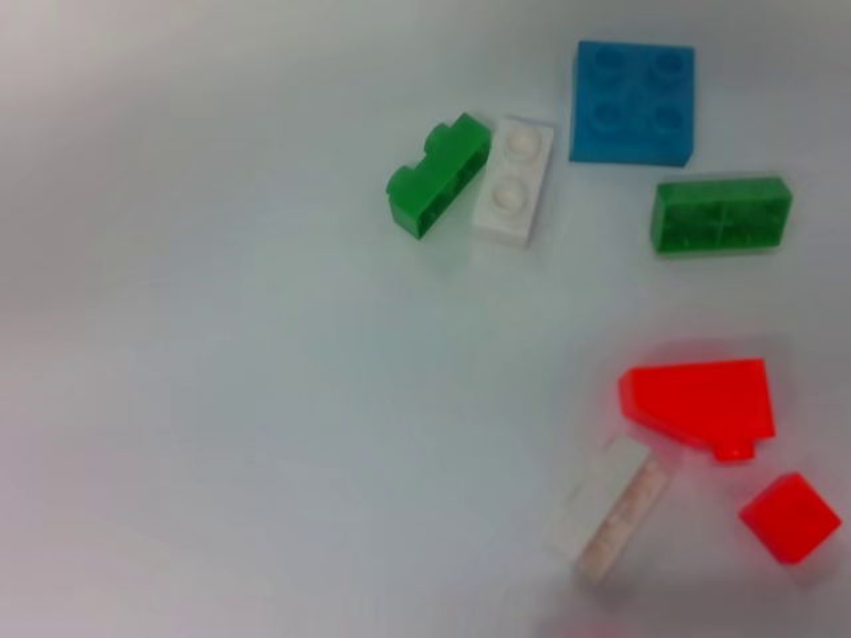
Q: How wide is the green block located at <718, 214> from the gripper's point of view, in centimeters?
A: 1.9
Q: how long the green block located at <718, 214> in real life
(in centimeters)
A: 3.3
Q: What depth does the camera see the red block located at <700, 403> at, in centimeters?
A: 19.4
Q: How far away from the viewer does the green block located at <718, 214> sit, in centimeters?
A: 20.6
